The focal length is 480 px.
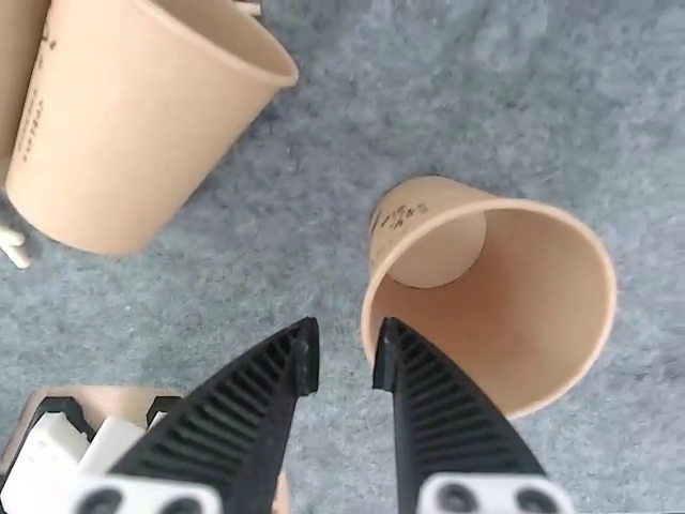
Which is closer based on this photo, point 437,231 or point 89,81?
point 89,81

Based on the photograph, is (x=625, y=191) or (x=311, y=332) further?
(x=625, y=191)

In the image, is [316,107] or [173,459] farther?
[316,107]

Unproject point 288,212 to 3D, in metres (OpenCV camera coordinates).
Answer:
(-0.023, -0.018, 0.225)

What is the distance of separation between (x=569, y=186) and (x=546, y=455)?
164 millimetres

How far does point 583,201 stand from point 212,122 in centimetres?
17.1

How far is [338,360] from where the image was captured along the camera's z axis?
259 mm

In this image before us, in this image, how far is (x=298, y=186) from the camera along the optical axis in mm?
220

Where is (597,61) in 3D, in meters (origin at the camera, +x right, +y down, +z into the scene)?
(0.108, -0.079, 0.202)

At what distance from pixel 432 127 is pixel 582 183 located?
0.244ft

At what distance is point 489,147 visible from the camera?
0.702 ft

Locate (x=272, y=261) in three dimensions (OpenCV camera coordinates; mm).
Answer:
(-31, 5, 234)

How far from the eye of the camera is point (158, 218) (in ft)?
0.586

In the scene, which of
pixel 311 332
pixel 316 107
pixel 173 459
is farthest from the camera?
pixel 316 107

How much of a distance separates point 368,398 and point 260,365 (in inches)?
6.83

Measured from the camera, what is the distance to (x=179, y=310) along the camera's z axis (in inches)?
9.54

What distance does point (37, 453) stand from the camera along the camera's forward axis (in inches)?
10.06

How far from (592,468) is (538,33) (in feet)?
0.813

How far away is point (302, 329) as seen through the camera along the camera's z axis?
123 millimetres

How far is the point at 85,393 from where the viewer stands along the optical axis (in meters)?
0.262

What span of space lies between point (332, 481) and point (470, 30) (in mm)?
251

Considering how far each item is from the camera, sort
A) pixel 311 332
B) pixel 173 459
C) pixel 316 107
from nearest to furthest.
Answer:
pixel 173 459 → pixel 311 332 → pixel 316 107

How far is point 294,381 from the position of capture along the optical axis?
117mm
